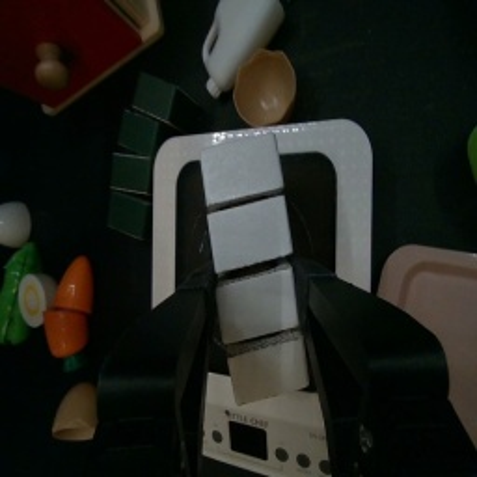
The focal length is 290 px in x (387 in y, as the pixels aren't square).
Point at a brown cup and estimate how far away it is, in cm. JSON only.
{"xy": [265, 84], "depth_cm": 21.9}
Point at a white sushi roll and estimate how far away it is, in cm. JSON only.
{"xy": [248, 243], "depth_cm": 13.1}
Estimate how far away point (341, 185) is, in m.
0.187
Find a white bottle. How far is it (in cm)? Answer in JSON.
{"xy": [243, 34], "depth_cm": 21.2}
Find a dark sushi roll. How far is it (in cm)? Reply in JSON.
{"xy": [135, 159], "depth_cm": 24.5}
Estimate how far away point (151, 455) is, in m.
0.066
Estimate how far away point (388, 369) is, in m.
0.071
